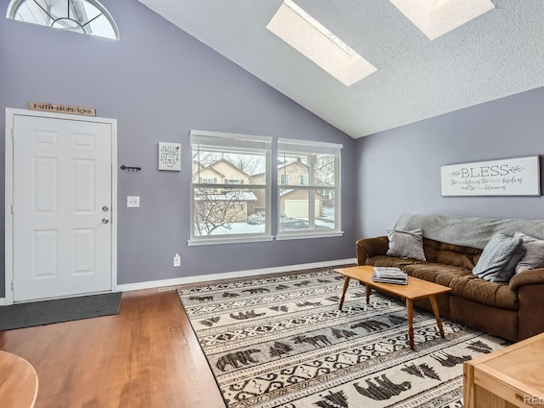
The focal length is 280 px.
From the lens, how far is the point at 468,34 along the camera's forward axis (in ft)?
8.06

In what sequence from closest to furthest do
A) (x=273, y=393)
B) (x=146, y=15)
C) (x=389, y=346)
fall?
1. (x=273, y=393)
2. (x=389, y=346)
3. (x=146, y=15)

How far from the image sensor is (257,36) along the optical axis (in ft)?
11.2

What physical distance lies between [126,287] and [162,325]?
48.1 inches

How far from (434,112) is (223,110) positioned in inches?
110

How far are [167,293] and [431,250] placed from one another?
3207 millimetres

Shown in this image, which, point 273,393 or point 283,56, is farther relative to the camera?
point 283,56

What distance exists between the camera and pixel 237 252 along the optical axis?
4.06 m

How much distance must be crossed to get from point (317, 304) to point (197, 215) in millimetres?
1969

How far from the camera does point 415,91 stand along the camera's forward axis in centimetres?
335

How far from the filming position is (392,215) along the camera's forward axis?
430 centimetres

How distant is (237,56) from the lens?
3.85 metres

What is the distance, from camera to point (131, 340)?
7.50 feet

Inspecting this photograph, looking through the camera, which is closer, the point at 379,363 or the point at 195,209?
the point at 379,363

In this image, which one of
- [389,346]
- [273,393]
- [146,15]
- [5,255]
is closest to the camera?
[273,393]

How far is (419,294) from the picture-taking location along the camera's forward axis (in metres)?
2.13

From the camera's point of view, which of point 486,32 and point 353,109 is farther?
point 353,109

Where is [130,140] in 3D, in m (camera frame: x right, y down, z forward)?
(-1.72, -0.78, 3.49)

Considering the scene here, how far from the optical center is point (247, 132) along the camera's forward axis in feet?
13.4

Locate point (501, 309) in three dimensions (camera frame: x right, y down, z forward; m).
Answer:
(1.79, 0.82, 2.15)

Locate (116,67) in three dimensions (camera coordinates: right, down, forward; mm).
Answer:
(-1865, -1638, 3427)

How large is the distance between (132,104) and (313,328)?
328 cm

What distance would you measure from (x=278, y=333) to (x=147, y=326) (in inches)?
46.3
